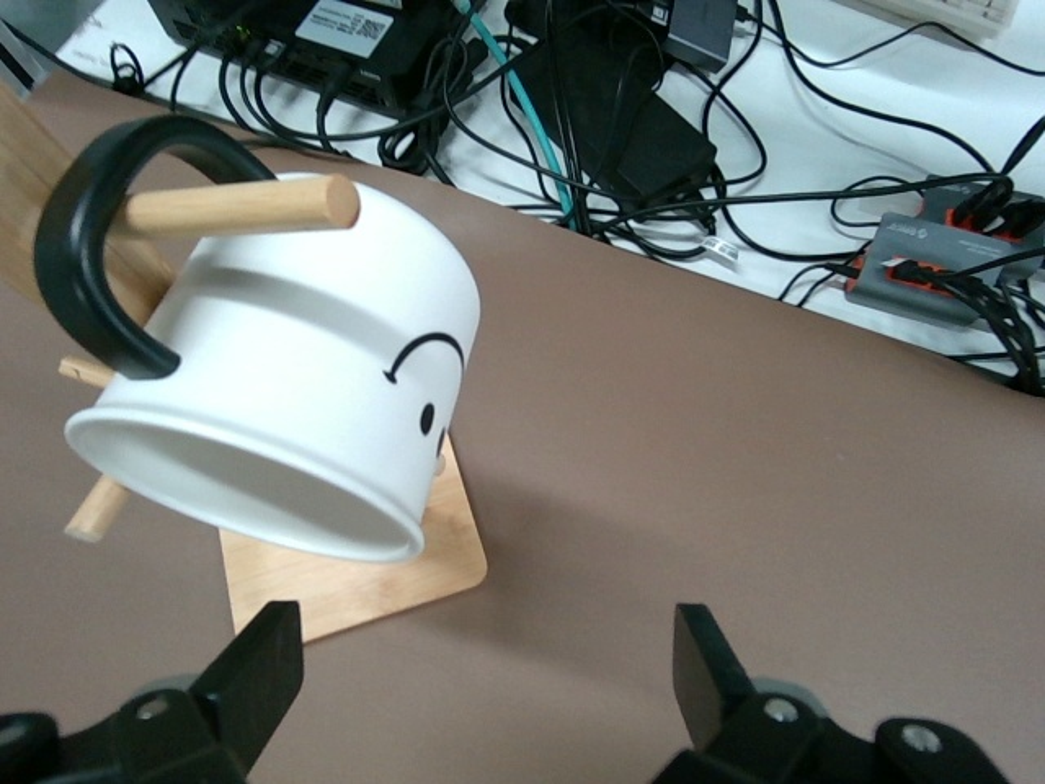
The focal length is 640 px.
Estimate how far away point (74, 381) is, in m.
0.457
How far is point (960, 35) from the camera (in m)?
0.607
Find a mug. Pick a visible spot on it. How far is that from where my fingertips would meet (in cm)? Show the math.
Where the fingertips would meet: at (488, 638), depth ≈ 16.4 cm
Mug: at (278, 407), depth ≈ 14.4 cm
Forward = object depth − fingertip depth = 14.4 − 16.4 = -2.0 cm
Right of the fingertips ≈ -4.7 cm
Down from the fingertips ≈ -6.0 cm
Total distance = √(forward² + right² + down²) = √((-2.0)² + (-4.7)² + (-6.0)²) = 7.9 cm
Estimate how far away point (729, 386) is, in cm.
46.4
